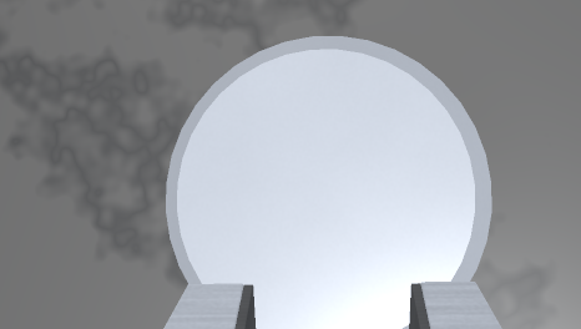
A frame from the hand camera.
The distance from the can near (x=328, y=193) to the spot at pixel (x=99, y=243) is fifteen centimetres.
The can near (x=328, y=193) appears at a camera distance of fifteen centimetres.
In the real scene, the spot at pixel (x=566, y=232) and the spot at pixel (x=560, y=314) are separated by three centimetres, point to point.
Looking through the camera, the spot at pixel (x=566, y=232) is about twenty-four centimetres away.
